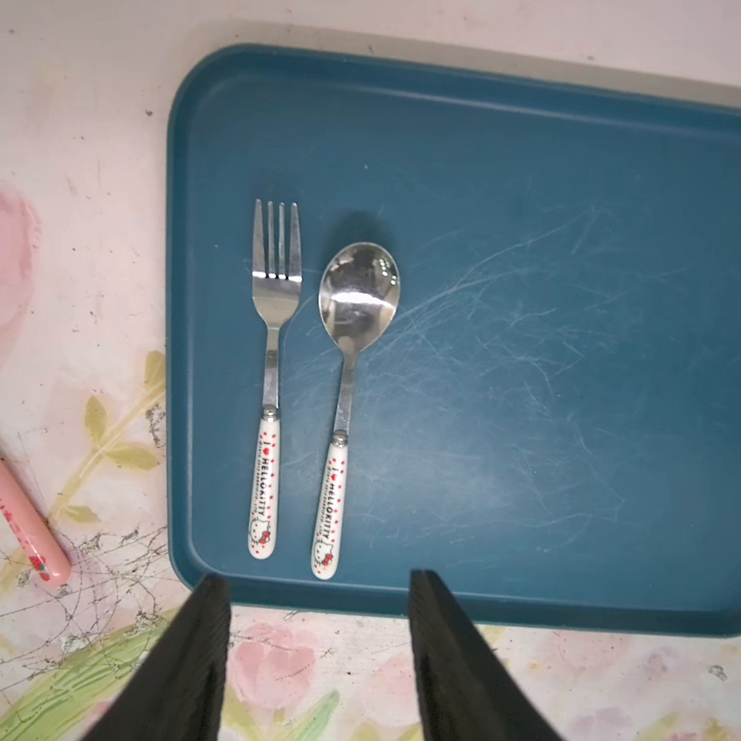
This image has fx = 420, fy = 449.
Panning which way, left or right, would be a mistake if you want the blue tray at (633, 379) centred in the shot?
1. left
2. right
1
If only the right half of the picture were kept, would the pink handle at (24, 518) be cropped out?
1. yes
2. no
1
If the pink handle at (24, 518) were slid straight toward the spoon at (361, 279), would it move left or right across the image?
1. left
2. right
2
